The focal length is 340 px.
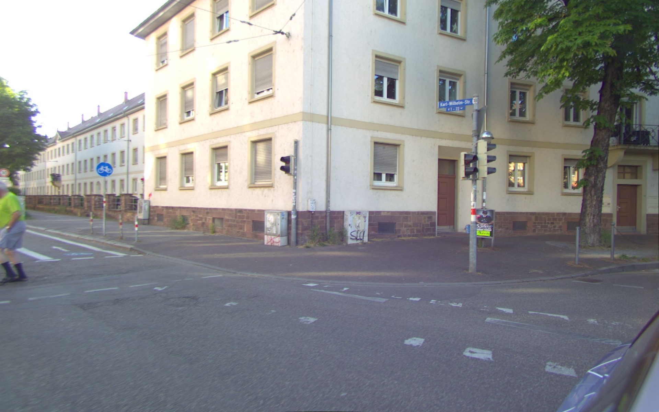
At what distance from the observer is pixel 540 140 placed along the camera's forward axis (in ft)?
49.3

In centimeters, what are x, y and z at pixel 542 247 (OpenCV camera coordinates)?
(691, 138, 1085)

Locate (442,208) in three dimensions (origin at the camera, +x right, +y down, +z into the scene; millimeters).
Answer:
(5000, 278, 14456)

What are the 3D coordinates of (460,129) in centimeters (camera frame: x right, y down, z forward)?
(548, -284, 1382)

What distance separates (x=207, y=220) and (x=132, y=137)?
26.7 meters

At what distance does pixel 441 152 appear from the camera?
46.4ft

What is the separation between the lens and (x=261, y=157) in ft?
40.6

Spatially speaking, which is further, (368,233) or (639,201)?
(639,201)

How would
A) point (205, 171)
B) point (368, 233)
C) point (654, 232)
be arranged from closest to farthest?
1. point (368, 233)
2. point (205, 171)
3. point (654, 232)

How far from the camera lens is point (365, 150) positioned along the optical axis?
12.0 m

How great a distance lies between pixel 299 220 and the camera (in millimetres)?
10809

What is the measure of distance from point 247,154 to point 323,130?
3.23 metres

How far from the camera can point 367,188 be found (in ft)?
39.6

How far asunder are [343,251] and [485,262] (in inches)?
149

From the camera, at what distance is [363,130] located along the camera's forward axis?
11919 millimetres

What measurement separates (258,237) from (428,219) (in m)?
6.51

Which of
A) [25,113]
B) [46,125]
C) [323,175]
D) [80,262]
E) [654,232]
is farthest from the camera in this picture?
[46,125]

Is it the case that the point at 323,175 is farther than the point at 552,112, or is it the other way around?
the point at 552,112

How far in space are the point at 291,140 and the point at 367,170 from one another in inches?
115

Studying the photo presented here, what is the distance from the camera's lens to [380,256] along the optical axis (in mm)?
9423

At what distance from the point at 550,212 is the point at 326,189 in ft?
35.4

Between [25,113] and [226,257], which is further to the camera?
[25,113]

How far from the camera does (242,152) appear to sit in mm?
12846
